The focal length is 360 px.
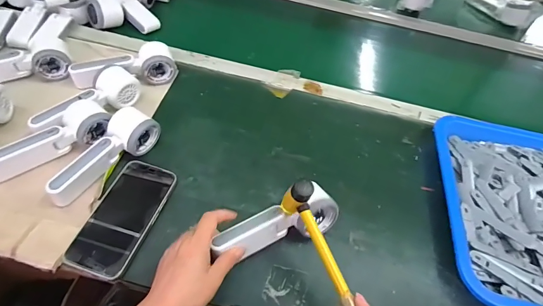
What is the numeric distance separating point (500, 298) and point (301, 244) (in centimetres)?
24.2

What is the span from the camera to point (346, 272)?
45.9 cm

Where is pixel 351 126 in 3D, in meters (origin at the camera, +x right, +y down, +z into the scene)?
(0.140, -0.046, 0.624)

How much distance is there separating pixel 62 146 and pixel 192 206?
20.2 cm

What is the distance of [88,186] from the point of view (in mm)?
472

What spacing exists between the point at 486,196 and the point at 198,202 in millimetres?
414

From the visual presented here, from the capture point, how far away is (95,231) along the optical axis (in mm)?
434

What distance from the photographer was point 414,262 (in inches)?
19.00

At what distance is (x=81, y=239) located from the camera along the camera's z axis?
1.390 feet

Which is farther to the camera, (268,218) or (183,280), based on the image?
(268,218)

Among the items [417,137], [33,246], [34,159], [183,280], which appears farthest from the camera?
[417,137]

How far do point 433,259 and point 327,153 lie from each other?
0.212 m

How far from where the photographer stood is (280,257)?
462 mm

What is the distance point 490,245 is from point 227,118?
0.425 meters

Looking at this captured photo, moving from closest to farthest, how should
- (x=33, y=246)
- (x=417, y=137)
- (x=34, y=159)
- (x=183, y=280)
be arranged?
(x=183, y=280) → (x=33, y=246) → (x=34, y=159) → (x=417, y=137)

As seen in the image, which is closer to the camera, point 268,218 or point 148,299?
point 148,299

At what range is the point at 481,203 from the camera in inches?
20.36

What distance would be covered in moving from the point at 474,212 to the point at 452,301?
0.419 ft

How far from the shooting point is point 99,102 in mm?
541

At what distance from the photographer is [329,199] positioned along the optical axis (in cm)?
45.6

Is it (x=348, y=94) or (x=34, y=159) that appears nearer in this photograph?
(x=34, y=159)

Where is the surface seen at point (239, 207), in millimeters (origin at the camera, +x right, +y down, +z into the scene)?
(-46, 76, 500)

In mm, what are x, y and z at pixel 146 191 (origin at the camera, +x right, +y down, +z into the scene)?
(-170, 52, 474)
